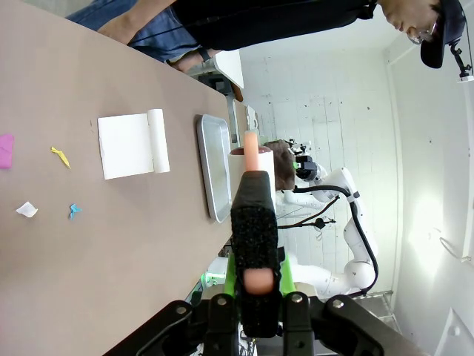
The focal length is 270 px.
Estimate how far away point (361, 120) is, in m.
3.277
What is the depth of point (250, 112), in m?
2.567
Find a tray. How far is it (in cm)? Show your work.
Pixel: (212, 129)
Edges: (211, 116), (222, 220)
Size in pixels = sqrt((222 - 211)^2 + (220 - 116)^2) = 105 px
Actual size: about 36.3 cm
Distance = focal length * actual size / size in pixels = 270 * 36.3 / 105 = 93.3 cm
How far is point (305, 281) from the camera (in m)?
1.004
